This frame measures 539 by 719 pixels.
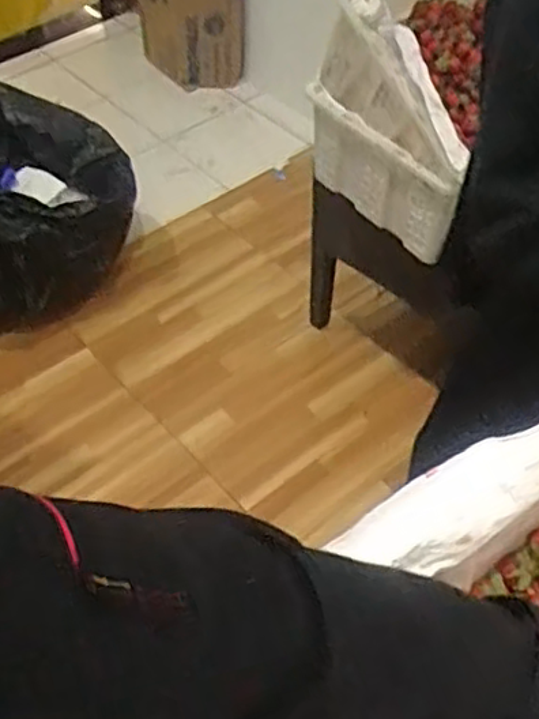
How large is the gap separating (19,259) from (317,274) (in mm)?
597

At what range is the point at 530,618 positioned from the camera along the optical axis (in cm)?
44.1

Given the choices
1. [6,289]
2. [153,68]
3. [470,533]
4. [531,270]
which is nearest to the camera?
[470,533]

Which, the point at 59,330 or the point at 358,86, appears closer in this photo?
the point at 358,86

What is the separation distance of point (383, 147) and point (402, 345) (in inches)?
21.76

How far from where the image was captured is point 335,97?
128.8 cm

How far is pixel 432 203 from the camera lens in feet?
4.023

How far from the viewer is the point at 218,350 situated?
1.680 m

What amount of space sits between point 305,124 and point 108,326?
85.1cm

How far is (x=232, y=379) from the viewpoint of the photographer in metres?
1.664

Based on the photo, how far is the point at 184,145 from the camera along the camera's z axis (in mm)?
2212

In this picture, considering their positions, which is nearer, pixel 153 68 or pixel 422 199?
pixel 422 199

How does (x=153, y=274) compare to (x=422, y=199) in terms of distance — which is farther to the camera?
(x=153, y=274)

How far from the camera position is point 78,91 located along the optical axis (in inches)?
80.55

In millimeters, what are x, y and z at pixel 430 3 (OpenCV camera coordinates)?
(253, -560, 1336)

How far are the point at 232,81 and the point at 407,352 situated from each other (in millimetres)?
1152

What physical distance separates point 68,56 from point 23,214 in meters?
0.912

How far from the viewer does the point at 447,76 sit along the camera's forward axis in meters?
1.292

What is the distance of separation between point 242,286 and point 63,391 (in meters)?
0.458

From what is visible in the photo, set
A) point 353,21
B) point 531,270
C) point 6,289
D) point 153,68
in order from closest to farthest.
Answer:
point 531,270, point 353,21, point 6,289, point 153,68

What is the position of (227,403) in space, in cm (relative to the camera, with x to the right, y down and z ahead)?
(-8.4, 8.9, 166.5)

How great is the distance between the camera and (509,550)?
0.595 metres

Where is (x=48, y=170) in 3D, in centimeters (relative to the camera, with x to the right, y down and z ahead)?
(-45.6, -38.8, 168.8)
